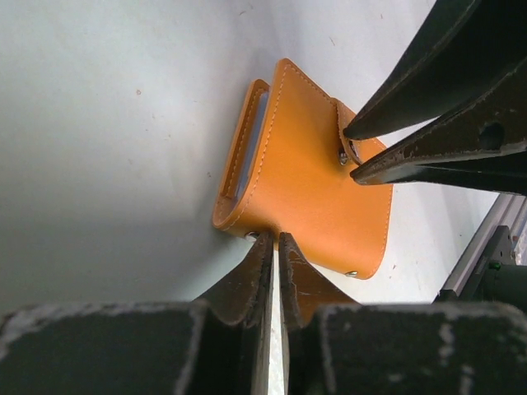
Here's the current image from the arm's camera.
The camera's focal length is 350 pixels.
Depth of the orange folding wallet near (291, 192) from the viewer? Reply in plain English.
I'd say 15cm.
